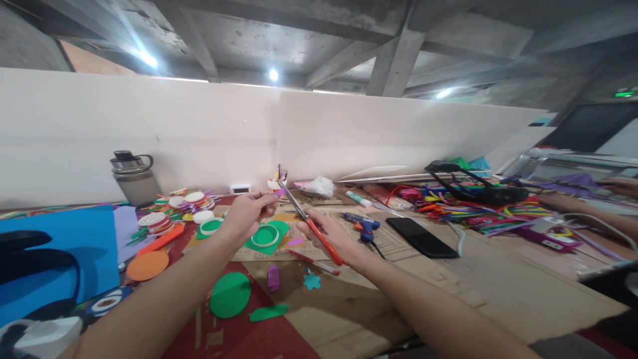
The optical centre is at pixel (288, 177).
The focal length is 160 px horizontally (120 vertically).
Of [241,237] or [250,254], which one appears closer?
[241,237]

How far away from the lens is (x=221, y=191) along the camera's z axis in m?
0.65

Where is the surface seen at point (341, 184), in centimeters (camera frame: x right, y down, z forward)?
(26.2, 4.6, 77.5)

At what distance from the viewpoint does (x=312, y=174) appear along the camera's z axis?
68.3 cm

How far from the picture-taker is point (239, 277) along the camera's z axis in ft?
0.99

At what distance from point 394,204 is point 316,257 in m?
0.43

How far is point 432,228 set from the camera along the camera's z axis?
473 millimetres

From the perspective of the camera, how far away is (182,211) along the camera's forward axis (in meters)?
0.50

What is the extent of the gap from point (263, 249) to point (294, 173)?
0.39 meters

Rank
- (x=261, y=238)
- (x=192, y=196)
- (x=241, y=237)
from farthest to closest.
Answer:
(x=192, y=196)
(x=261, y=238)
(x=241, y=237)

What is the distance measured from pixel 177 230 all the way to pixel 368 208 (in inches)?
24.15

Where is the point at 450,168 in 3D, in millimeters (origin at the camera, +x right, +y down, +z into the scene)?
(651, -49, 632)

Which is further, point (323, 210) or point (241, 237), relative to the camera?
point (323, 210)

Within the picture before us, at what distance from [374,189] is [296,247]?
1.715ft

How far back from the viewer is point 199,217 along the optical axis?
0.45 meters

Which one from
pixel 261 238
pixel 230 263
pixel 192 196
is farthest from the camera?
pixel 192 196

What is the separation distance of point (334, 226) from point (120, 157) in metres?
0.58

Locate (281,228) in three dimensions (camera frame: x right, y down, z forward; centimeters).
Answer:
(-1.8, 17.7, 41.4)

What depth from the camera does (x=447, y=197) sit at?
0.56 meters

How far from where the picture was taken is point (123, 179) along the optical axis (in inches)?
17.92

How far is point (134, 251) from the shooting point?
0.36m

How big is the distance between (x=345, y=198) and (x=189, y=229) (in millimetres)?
556

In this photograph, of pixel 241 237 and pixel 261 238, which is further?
pixel 261 238
